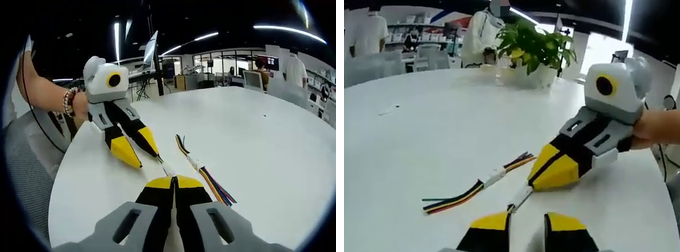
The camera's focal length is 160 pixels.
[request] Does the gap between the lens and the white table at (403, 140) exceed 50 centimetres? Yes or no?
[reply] no
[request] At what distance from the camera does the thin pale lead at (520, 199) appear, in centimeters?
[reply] 15.2 centimetres
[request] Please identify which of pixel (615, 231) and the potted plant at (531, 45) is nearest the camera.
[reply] pixel (615, 231)
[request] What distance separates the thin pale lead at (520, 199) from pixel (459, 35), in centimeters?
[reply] 473.6 centimetres
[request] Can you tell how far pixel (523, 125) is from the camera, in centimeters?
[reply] 32.3 centimetres
